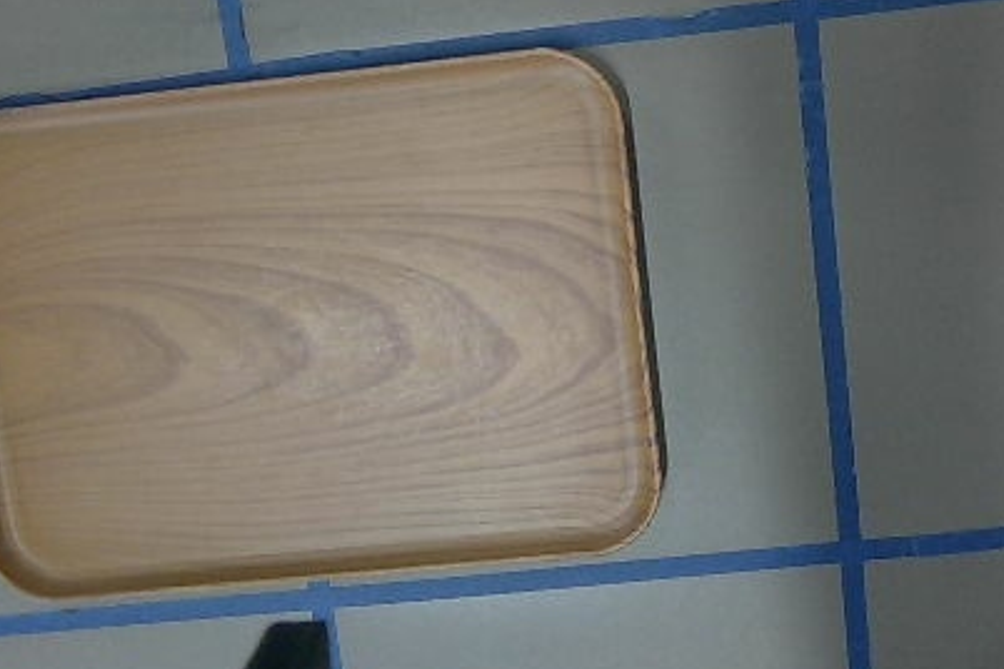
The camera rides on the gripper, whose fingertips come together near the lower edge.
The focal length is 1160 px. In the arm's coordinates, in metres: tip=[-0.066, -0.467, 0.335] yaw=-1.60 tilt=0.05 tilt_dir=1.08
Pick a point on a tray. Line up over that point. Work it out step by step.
Tray: at (298, 325)
Going straight down, the gripper lands at: (653, 288)
Gap right in the picture ≈ -0.159 m
Gap up in the picture ≈ -0.015 m
Picture right, in the arm's axes = (cos(yaw), sin(yaw)) = (cos(-1.60), sin(-1.60)) = (-0.029, -1.000)
Picture up, in the arm's axes = (-sin(yaw), cos(yaw)) = (1.000, -0.029)
Move = gap right × picture right + gap up × picture up = -0.159 × (-0.029, -1.000) + (-0.015) × (1.000, -0.029) = (-0.010, 0.159) m
Target = tip + move = (-0.066, -0.467) + (-0.010, 0.159) = (-0.076, -0.308) m
Length of the move = √((-0.010)² + 0.159²) = 0.159 m
Lined up before the move (within 0.02 m)? 0.159 ≥ 0.02, so no
